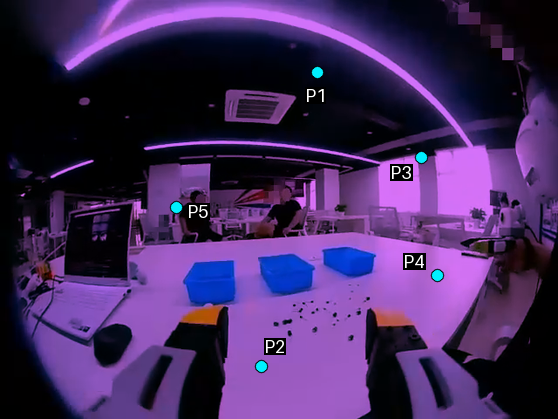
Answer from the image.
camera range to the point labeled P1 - 1.59 m
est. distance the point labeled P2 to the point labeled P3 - 5.50 m
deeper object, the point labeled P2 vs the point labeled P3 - The point labeled P3
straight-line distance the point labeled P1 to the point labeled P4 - 2.31 m
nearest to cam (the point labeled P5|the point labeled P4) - The point labeled P4
